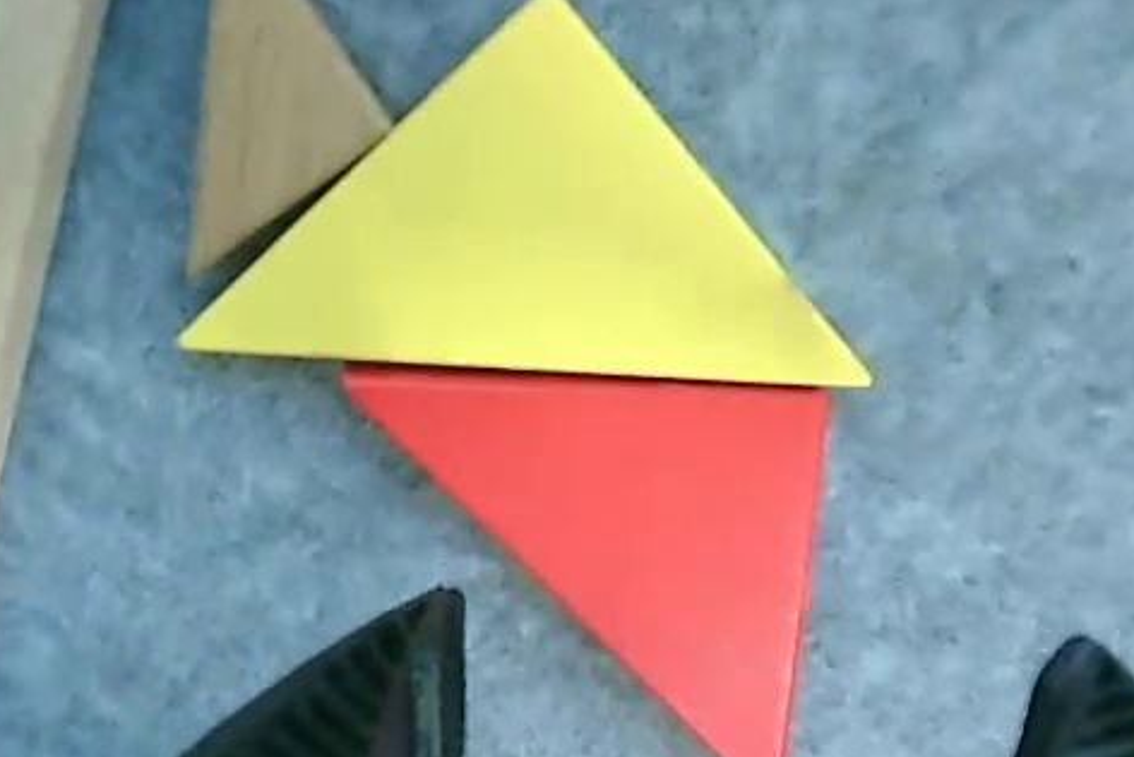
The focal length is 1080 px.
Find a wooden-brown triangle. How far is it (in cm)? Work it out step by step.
Pixel: (289, 106)
Endpoints: (205, 81), (373, 95)
Span in the image = √((373 - 205)² + (95 - 81)²) = 169 px
True span ≈ 2.1 cm
Distance = focal length · true span / span in the image = 1080 · 2.1 / 169 = 13.4 cm
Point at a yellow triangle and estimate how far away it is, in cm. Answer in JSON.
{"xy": [534, 227], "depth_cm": 14.4}
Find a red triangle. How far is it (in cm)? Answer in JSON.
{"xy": [657, 503], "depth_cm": 15.6}
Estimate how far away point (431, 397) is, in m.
0.152
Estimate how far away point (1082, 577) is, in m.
0.167
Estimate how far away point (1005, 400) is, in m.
0.159
